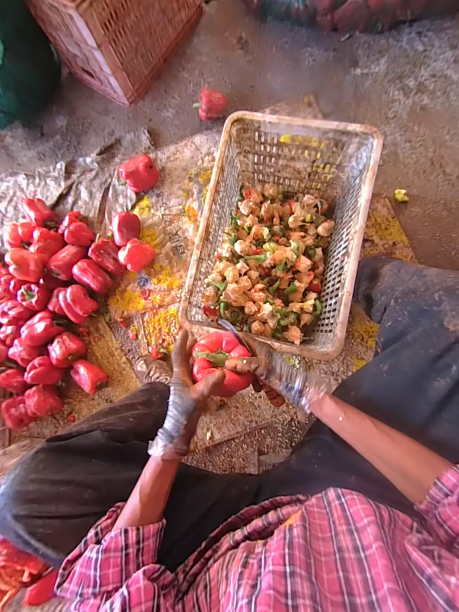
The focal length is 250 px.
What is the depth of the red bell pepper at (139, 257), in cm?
82.8
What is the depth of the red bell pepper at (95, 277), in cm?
84.3
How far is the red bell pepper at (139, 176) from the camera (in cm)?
85.6
